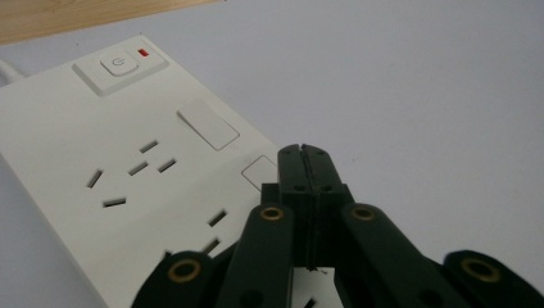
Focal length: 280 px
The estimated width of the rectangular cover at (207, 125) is 1.4 cm.
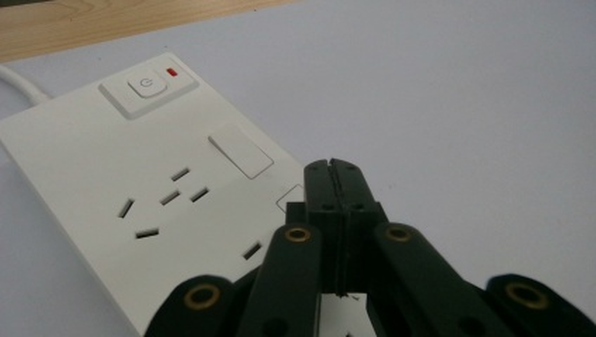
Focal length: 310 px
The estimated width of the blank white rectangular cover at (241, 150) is 1.4 cm.
